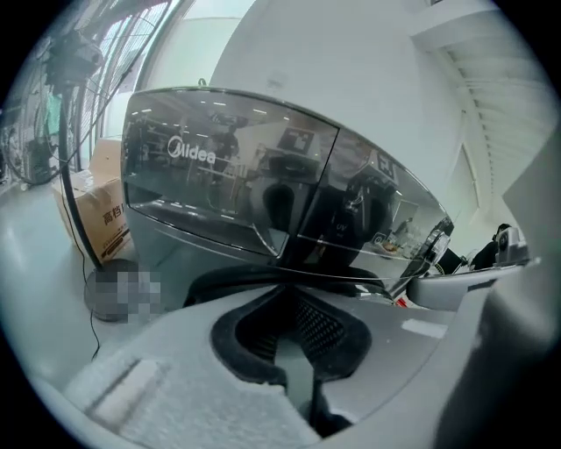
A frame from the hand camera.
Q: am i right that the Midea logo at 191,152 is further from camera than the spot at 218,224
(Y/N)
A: N
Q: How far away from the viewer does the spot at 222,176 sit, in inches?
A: 3.5 in
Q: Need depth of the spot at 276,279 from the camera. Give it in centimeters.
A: 14.2 cm
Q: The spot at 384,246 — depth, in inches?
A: 5.0 in
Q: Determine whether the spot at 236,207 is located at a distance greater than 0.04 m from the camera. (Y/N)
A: Y
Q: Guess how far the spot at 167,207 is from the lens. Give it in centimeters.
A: 9.9 cm
